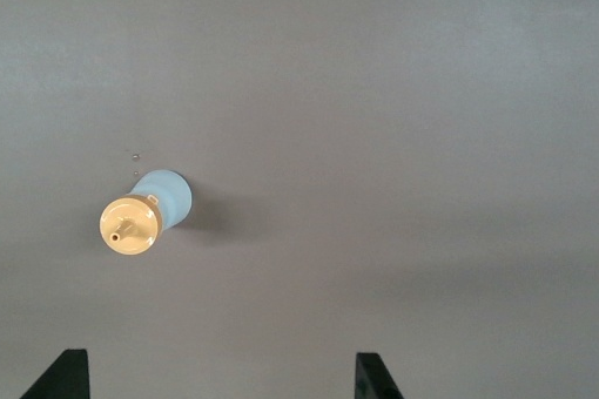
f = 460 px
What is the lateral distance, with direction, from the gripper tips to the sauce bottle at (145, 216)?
3.4 inches left
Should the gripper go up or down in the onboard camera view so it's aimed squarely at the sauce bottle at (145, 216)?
up
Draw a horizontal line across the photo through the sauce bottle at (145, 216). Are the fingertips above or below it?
below
